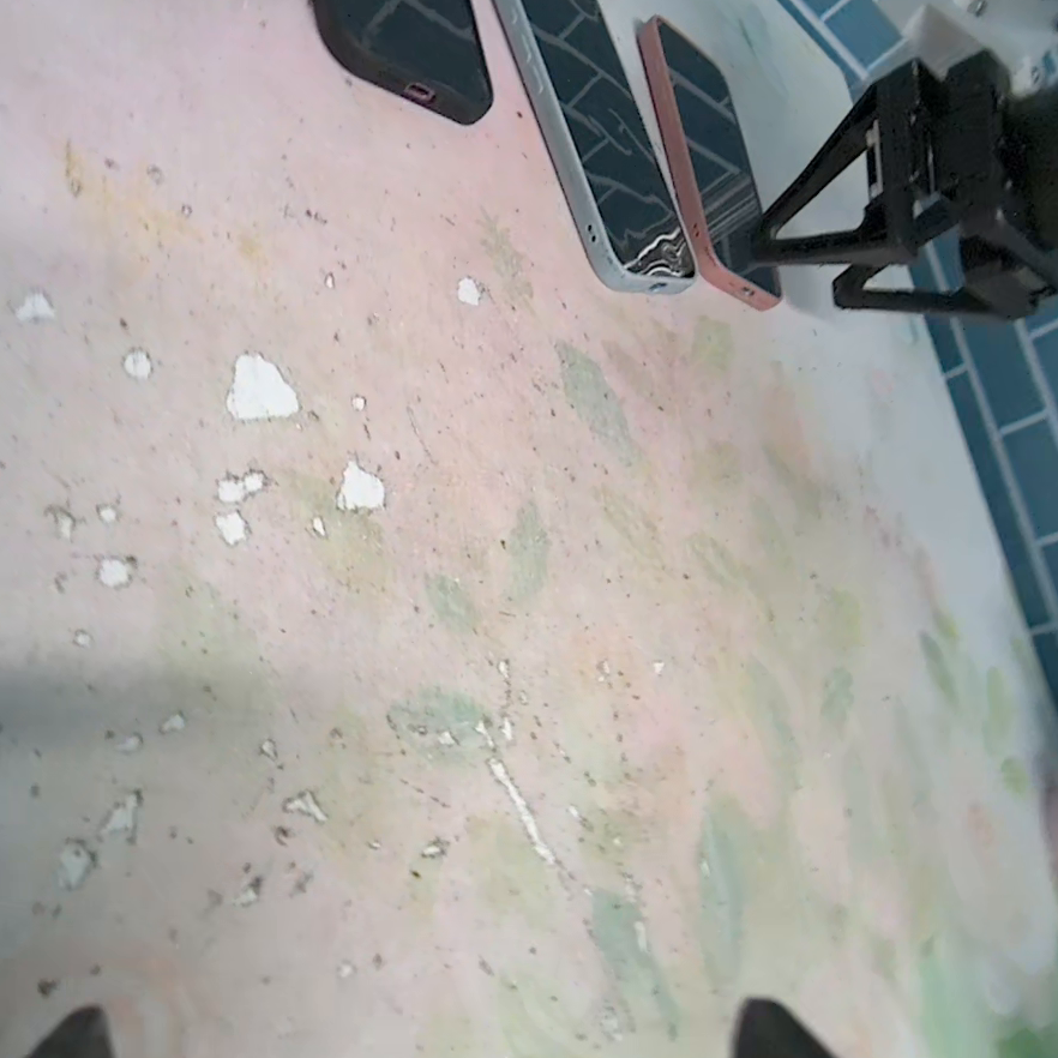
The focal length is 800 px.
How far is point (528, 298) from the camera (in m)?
0.29
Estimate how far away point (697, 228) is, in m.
0.39
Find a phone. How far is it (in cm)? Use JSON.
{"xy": [709, 164], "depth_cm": 40.4}
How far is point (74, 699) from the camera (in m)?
0.16
